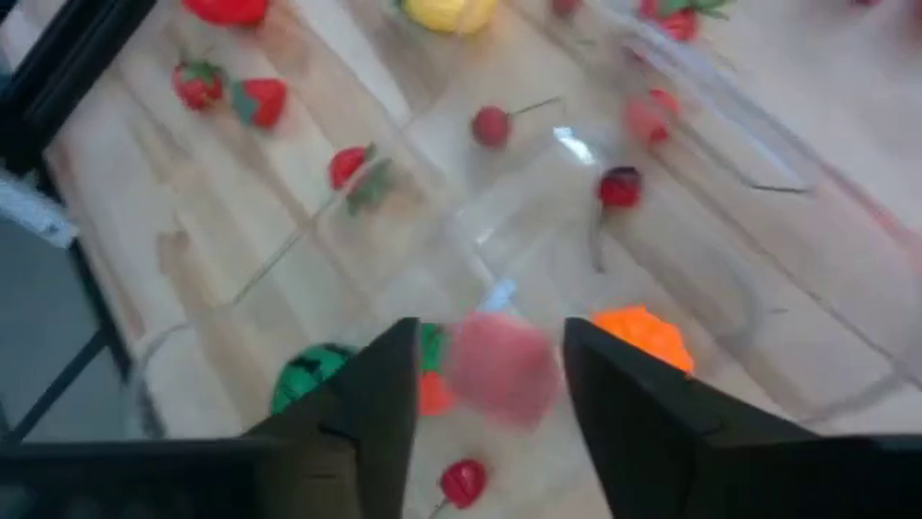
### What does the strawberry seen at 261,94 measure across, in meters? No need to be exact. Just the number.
0.04

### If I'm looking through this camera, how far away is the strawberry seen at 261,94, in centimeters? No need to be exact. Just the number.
32

